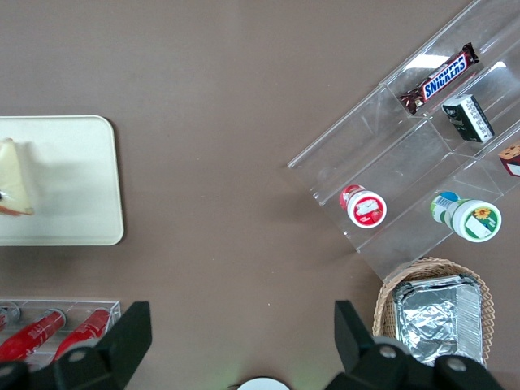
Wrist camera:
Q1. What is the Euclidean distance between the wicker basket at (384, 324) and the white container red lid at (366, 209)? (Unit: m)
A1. Looks like 0.333 metres.

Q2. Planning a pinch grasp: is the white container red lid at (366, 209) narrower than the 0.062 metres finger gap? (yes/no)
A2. Yes

